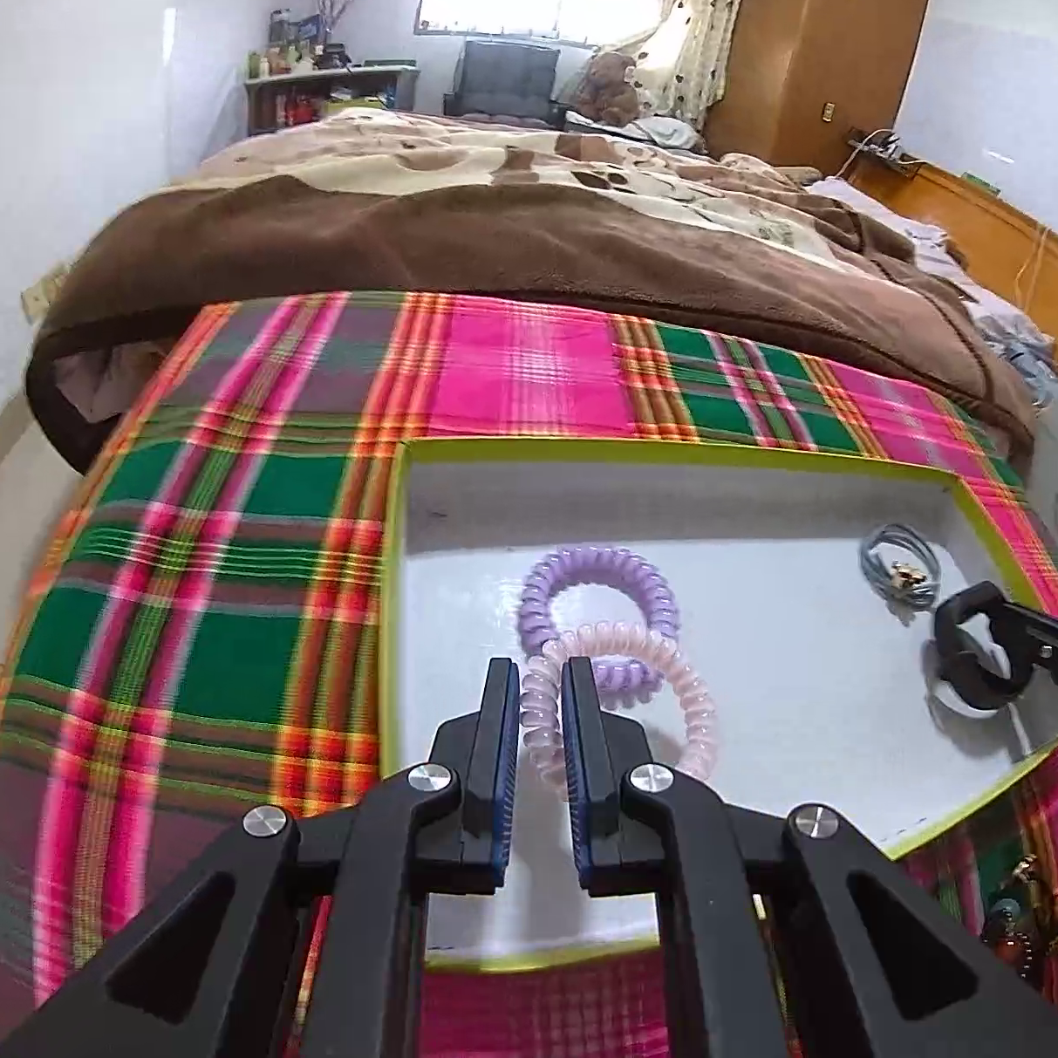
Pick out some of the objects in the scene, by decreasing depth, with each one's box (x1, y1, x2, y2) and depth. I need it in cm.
- teddy bear: [573, 51, 640, 127]; 188.0 cm
- brown blanket: [28, 111, 1032, 467]; 56.2 cm
- purple spiral hair tie: [518, 546, 679, 706]; 18.0 cm

